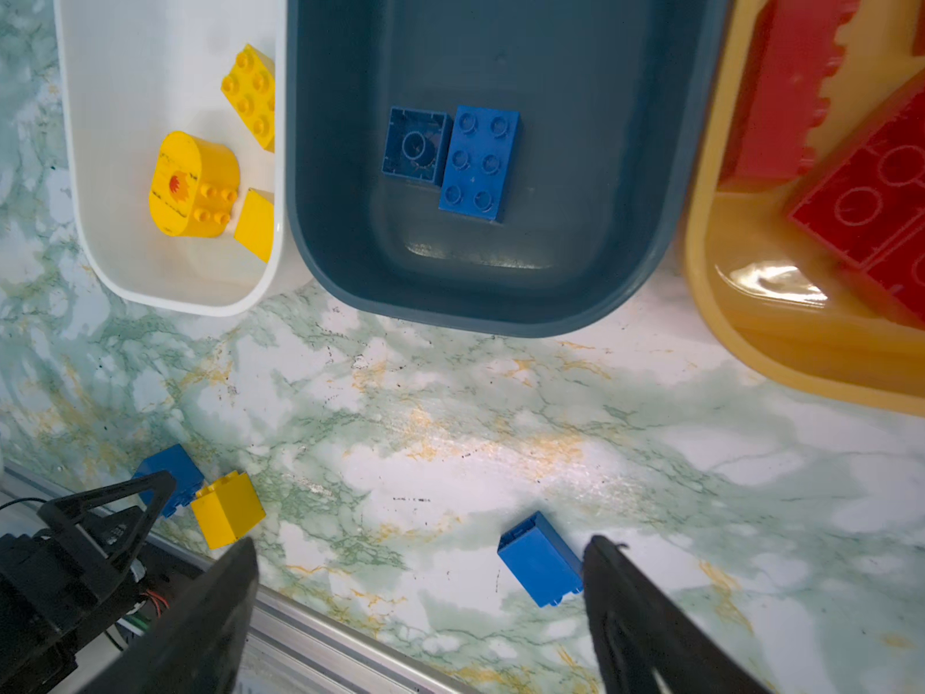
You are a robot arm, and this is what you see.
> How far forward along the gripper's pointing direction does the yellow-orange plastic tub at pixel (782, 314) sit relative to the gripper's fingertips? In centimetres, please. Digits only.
9.8
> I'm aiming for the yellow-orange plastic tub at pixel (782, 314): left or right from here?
right
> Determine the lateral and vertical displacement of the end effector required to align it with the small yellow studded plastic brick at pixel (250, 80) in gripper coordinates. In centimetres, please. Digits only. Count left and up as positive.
[9.7, 11.3]
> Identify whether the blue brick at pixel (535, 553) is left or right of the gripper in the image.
right
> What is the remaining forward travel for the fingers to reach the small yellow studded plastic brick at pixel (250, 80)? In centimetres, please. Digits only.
21.5
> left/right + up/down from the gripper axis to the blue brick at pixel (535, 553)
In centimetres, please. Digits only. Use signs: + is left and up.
[-7.0, -11.7]
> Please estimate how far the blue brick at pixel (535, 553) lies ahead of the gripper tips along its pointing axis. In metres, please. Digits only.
0.086
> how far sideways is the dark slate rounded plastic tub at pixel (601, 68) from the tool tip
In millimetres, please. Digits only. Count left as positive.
-91
